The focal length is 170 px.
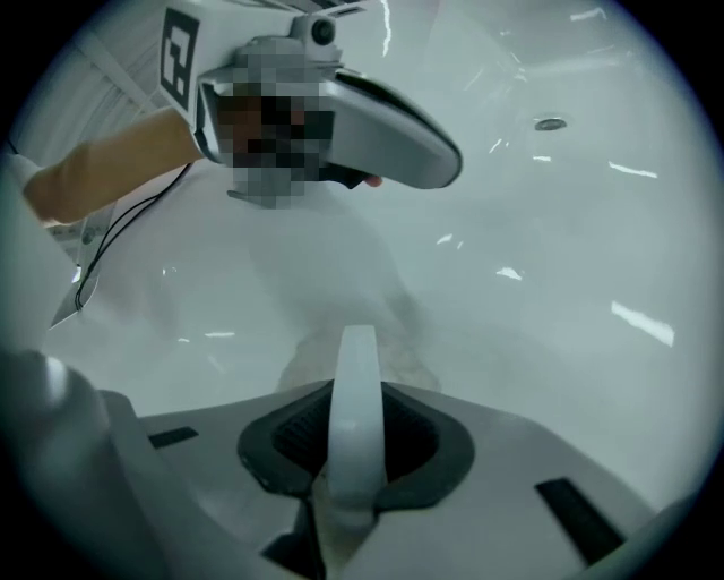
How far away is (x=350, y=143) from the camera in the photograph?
2.58 inches

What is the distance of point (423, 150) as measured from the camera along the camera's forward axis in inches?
2.43

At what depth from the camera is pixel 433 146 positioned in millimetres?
60

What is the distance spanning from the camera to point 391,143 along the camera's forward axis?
0.201 ft

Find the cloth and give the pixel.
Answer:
[302, 365]

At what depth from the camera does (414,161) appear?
0.225 feet
